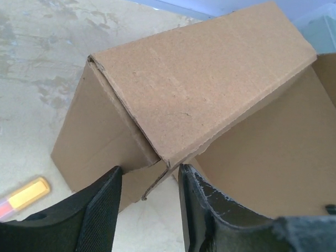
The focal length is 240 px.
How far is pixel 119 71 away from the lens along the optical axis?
12.9 cm

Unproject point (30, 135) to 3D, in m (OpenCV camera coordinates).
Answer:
(-0.185, 0.013, 0.317)

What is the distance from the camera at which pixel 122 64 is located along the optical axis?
13.2 centimetres

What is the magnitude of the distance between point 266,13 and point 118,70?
0.148 meters

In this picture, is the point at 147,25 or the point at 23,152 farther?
the point at 147,25

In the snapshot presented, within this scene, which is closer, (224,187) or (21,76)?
(21,76)

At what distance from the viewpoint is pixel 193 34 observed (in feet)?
0.528

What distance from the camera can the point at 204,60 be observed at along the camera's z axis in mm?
155

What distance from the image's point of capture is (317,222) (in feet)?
0.109

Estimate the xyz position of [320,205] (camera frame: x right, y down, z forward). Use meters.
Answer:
(0.187, 0.097, 0.288)

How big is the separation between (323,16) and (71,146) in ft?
1.571

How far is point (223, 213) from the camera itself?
7.7 cm

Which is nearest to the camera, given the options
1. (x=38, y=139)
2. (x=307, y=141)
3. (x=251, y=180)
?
(x=307, y=141)

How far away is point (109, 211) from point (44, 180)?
0.231 meters

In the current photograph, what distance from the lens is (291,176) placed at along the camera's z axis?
0.984 feet

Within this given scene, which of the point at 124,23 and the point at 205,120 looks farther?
the point at 124,23

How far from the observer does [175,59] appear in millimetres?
147

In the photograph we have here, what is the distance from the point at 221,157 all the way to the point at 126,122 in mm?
272

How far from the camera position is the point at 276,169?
1.018 feet

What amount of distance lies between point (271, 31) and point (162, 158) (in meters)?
0.147

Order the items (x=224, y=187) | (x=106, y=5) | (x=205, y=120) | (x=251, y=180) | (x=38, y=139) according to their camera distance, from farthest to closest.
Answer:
(x=106, y=5)
(x=224, y=187)
(x=251, y=180)
(x=38, y=139)
(x=205, y=120)

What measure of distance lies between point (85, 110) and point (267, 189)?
11.09 inches

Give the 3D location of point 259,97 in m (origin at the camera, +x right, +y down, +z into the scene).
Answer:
(0.062, -0.019, 0.161)
